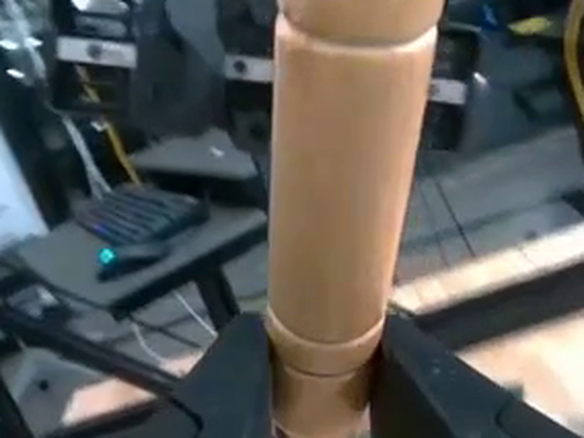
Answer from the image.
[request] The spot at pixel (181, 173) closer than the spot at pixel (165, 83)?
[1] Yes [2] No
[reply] 2
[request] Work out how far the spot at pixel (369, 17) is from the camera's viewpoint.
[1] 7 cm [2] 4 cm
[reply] 1
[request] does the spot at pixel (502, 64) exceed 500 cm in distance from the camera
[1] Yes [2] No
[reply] 2
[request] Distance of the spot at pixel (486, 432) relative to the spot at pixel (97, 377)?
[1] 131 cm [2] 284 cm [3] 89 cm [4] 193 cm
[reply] 3
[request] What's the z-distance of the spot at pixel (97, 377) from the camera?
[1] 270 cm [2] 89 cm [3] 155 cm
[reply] 2
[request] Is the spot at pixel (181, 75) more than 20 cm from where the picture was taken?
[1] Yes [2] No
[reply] 1
